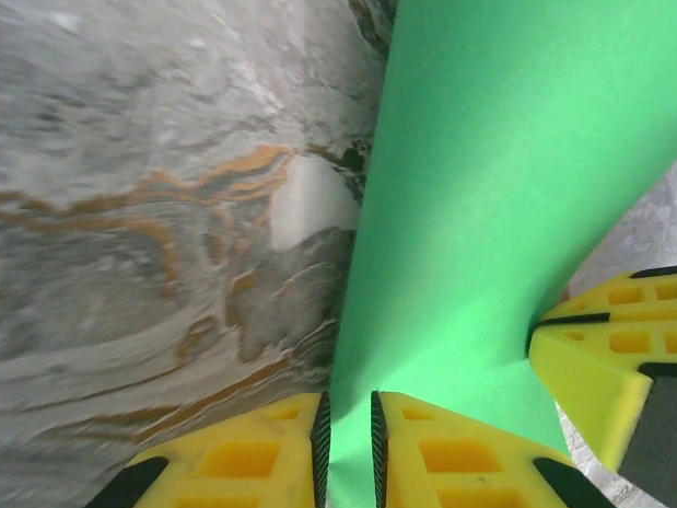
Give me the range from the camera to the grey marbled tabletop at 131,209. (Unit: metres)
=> Approx. 0.07 metres
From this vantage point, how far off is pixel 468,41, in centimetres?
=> Approx. 9 centimetres
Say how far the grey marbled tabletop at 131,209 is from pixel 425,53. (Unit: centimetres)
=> Approx. 6 centimetres
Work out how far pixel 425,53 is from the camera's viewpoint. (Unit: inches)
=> Approx. 3 inches
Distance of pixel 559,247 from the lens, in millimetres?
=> Approx. 133 millimetres
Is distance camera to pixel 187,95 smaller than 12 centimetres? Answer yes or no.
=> Yes
